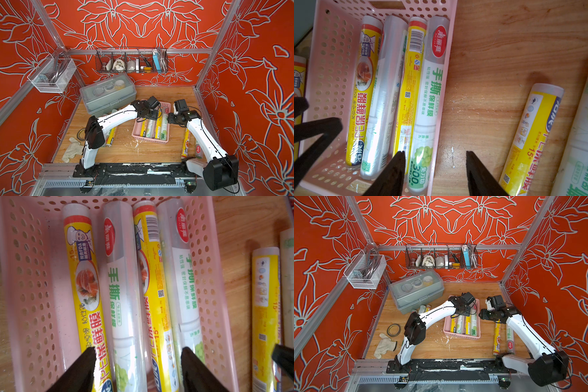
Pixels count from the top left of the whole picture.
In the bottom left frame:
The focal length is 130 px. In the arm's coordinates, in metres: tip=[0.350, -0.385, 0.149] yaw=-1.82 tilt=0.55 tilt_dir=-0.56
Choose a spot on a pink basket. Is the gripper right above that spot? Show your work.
Pink basket: pixel (27, 269)
Spot straight below the gripper: (124, 322)
Error right in the picture ≈ -0.120 m
Error up in the picture ≈ 0.067 m
Picture right, in the arm's axes = (cos(yaw), sin(yaw)) = (cos(-1.82), sin(-1.82)) = (-0.247, -0.969)
Picture up, in the arm's axes = (-sin(yaw), cos(yaw)) = (0.969, -0.247)
Move = error right · picture right + error up · picture up = -0.120 · (-0.247, -0.969) + 0.067 · (0.969, -0.247) = (0.095, 0.100) m
Goal = tip + move = (0.350, -0.385) + (0.095, 0.100) = (0.445, -0.285) m
Distance to move = √(0.095² + 0.100²) = 0.138 m
Lined up (within 0.02 m)? 0.138 ≥ 0.02, so no
